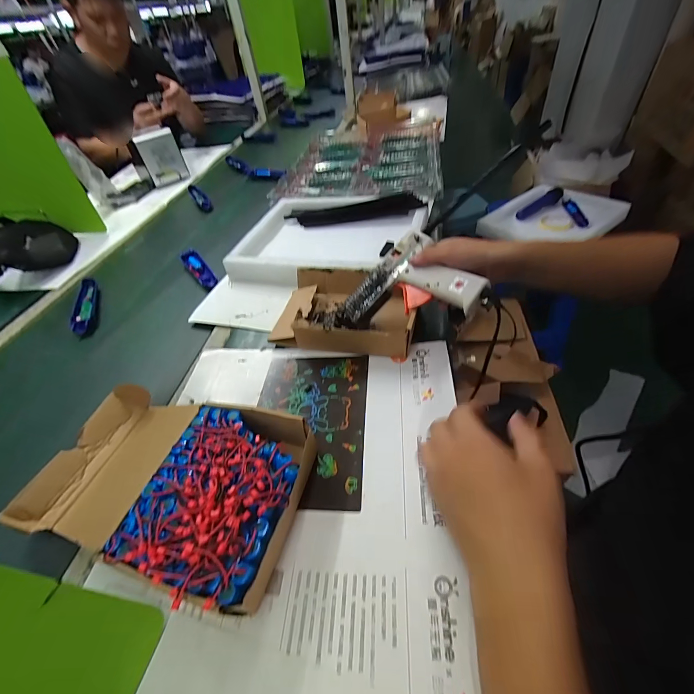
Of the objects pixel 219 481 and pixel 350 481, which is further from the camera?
pixel 350 481

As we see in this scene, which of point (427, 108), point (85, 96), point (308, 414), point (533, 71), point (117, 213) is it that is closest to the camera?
point (308, 414)

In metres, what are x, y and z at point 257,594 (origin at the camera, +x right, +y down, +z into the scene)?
(-0.079, 0.217, 0.297)

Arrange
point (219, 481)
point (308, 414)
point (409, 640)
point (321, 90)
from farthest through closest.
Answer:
point (321, 90), point (308, 414), point (219, 481), point (409, 640)

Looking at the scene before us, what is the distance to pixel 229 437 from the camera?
1.130ft

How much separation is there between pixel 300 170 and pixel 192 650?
0.982 m

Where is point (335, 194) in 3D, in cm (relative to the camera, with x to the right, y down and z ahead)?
(-2.7, -34.7, 77.0)

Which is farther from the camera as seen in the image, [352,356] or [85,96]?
[85,96]

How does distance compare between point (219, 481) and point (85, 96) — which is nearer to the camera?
point (219, 481)

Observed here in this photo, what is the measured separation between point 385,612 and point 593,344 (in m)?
1.241

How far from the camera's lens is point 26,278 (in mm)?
720

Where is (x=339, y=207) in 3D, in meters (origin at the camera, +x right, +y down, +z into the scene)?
(-0.015, -0.300, 0.727)

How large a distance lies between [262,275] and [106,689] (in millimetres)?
654

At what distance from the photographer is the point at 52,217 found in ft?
2.807

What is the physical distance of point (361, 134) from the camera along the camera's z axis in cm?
105.1

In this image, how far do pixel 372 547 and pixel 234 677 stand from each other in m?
0.142

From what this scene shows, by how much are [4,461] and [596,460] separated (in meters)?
1.339

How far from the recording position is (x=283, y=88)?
1621 millimetres

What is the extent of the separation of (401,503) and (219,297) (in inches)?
18.47

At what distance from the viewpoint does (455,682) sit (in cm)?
24.3

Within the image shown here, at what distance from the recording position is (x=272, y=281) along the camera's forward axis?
0.630 metres

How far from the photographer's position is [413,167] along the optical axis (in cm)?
85.1

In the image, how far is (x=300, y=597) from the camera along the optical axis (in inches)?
11.64
